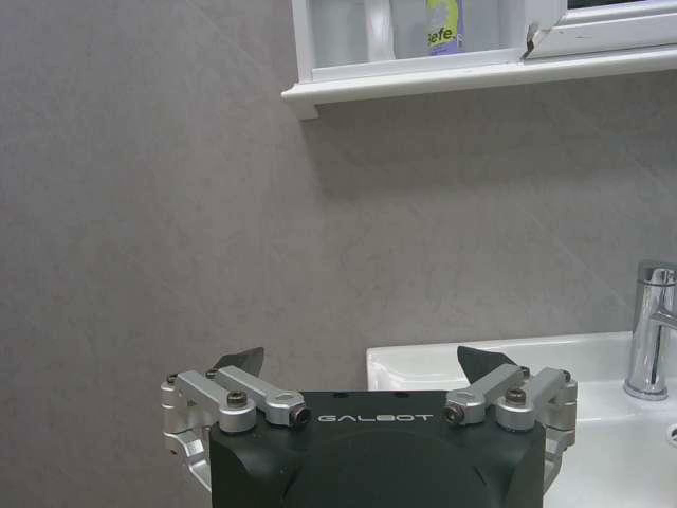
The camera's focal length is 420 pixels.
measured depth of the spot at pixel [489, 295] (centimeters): 65.5
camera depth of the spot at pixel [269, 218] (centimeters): 66.1
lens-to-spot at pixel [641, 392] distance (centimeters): 58.6
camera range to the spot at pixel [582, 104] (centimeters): 60.3
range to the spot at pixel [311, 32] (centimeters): 55.4
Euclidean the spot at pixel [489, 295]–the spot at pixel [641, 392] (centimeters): 24.4
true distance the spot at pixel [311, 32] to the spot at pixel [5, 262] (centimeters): 63.7
